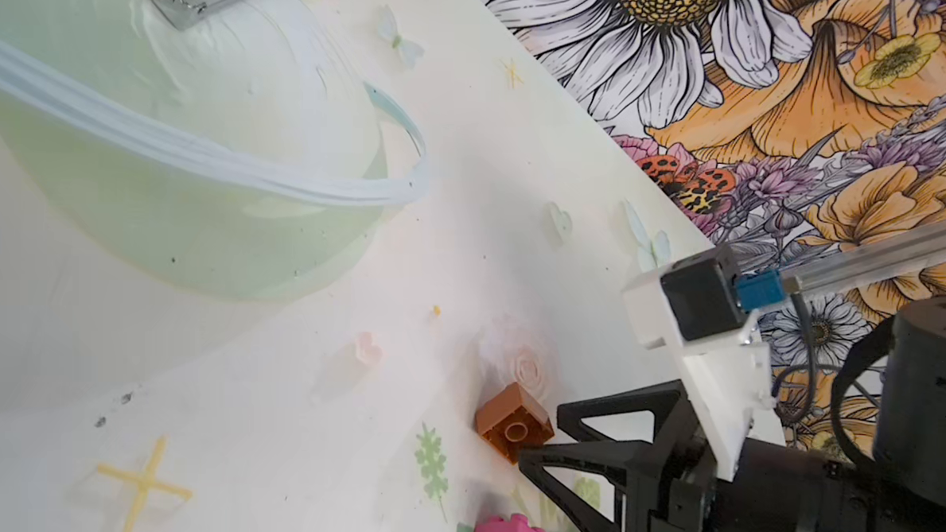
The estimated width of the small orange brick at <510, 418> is 4 centimetres.
